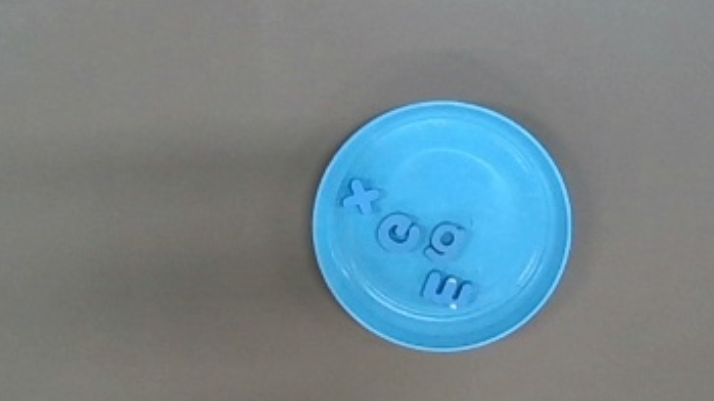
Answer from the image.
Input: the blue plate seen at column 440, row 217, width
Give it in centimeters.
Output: Around 19.8 cm, I'd say.
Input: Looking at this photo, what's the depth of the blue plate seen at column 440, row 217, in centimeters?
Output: Somewhere near 62.4 cm.
